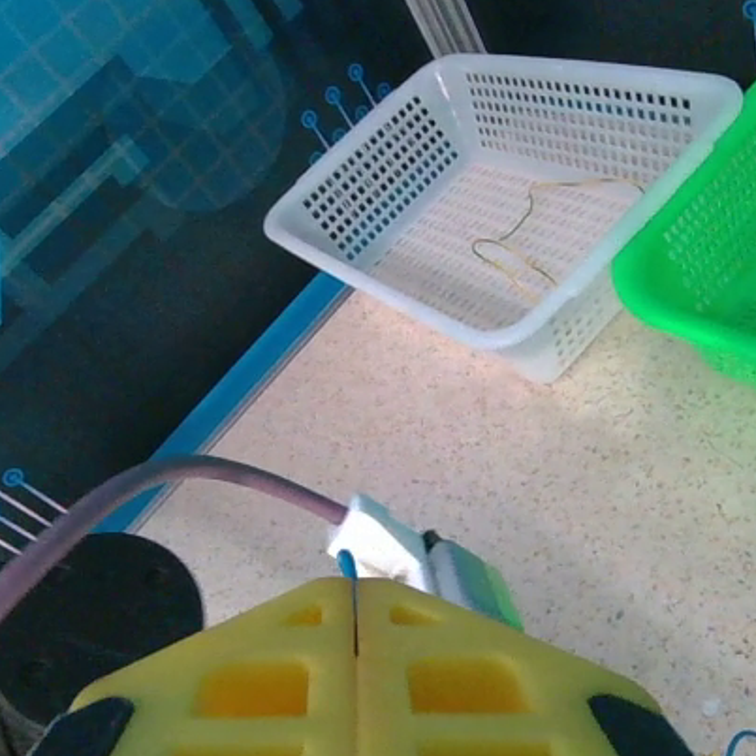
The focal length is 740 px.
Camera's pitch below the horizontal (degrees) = 41
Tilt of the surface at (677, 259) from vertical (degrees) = 10
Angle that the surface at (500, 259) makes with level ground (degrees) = 1
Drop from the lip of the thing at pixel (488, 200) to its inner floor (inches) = 3.9
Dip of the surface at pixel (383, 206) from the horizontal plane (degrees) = 74
